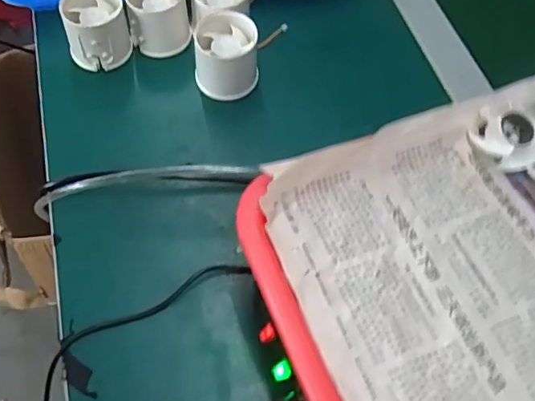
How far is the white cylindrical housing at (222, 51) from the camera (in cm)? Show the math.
Edge pixels: (225, 11), (225, 102)
Actual size ≈ 7.8 cm
Apparent size = 102 − 11 = 91 px
Focal length ≈ 510 px
Depth = focal length × actual size / apparent size = 510 × 7.8 / 91 = 43.7 cm
